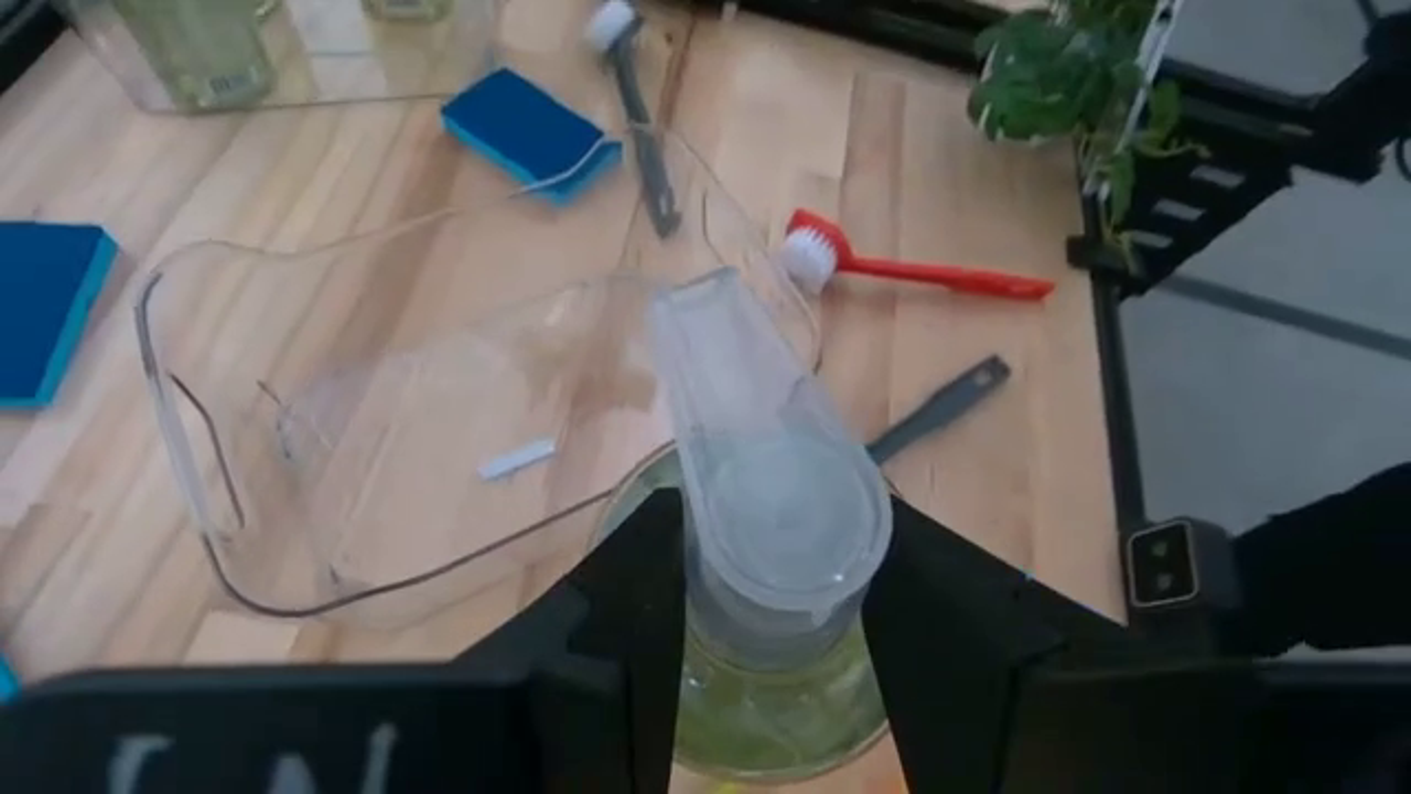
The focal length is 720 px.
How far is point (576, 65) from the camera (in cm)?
53.0
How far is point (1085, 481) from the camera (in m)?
0.445
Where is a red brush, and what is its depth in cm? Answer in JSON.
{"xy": [816, 254], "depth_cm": 44.8}
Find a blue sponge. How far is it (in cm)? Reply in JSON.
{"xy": [508, 120], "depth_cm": 47.8}
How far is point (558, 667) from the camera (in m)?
0.056
